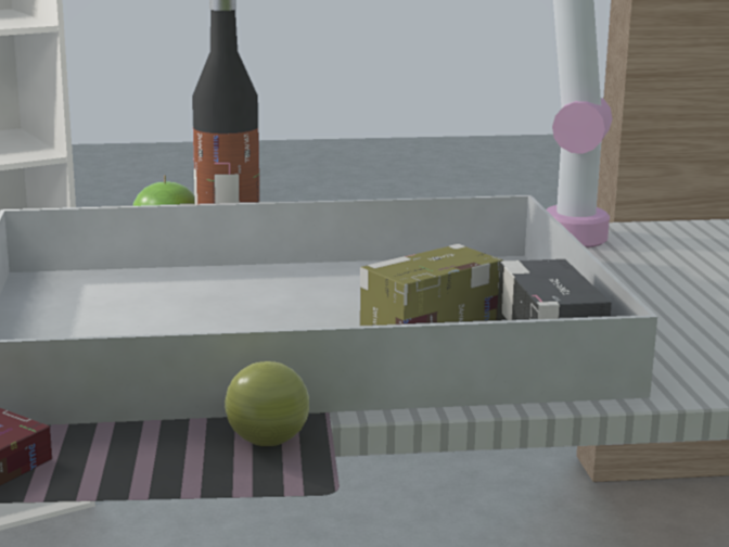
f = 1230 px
Q: From the camera's point of view, is the ball located at [267, 404] more than 0.5 m away?
A: Yep.
Q: Estimate how far the ball located at [267, 404] lies from the surface at [578, 110] in the physical scene. Roughly is fine.
A: The surface at [578, 110] and the ball located at [267, 404] are 0.7 m apart.
Q: depth from camera for the bottle located at [225, 118]
Roughly is fine.
A: The range from the camera to the bottle located at [225, 118] is 1.4 m.
Q: distance from camera to the surface at [670, 66]? Roughly is fine.
A: From the viewpoint of this photo, the surface at [670, 66] is 2.3 m away.
Q: how far is the surface at [670, 66] from the bottle located at [225, 118] in real life
Roughly is fine.
A: A string stretched from the bottle located at [225, 118] to the surface at [670, 66] would measure 1.2 m.
